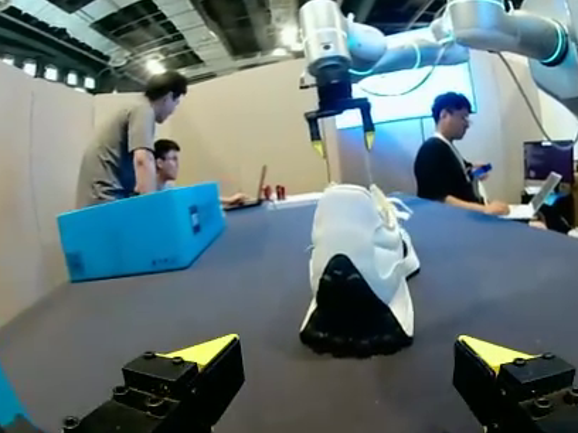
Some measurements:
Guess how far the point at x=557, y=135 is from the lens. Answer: Close to 2.02 meters.
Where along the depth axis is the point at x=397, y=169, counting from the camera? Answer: Approximately 2.25 meters.
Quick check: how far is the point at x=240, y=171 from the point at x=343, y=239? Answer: Around 2.55 meters.
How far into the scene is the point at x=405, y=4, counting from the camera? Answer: I'd say 4.06 meters.
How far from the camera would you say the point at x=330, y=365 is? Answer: I'd estimate 0.20 meters.
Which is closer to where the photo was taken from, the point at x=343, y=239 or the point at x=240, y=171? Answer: Closer: the point at x=343, y=239
